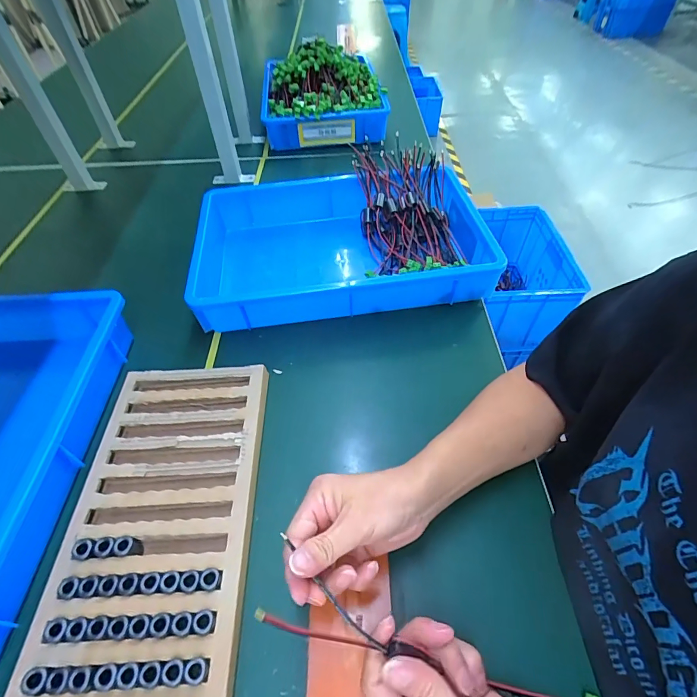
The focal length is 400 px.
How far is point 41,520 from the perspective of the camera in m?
0.434

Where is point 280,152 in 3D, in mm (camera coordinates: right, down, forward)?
(-150, -431, 876)

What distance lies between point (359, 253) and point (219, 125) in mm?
354

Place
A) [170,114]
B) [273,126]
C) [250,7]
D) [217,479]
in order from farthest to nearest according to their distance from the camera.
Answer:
[250,7], [170,114], [273,126], [217,479]

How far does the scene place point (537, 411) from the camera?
0.400m

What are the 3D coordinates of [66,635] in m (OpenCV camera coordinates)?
(-0.235, 0.239, 0.332)

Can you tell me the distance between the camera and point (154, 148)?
1290 mm

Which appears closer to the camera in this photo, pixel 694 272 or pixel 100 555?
pixel 694 272

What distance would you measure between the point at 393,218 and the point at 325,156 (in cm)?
34.7

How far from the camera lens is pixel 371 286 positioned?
1.730 ft

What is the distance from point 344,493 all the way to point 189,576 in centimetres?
16.5

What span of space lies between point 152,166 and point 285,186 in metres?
0.382

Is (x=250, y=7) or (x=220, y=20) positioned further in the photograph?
(x=250, y=7)

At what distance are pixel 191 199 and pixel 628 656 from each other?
0.913 metres

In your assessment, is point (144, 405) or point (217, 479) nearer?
point (217, 479)

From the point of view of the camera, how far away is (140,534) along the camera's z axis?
0.381 metres

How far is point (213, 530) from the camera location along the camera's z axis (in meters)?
0.385

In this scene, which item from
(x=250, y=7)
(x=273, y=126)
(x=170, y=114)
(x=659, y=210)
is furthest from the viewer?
(x=659, y=210)

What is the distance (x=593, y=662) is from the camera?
0.327m

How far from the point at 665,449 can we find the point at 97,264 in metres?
0.936

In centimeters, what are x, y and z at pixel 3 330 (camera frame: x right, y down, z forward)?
(-47.8, -2.4, 55.3)

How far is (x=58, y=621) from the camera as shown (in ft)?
1.111

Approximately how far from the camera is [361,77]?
0.881 m
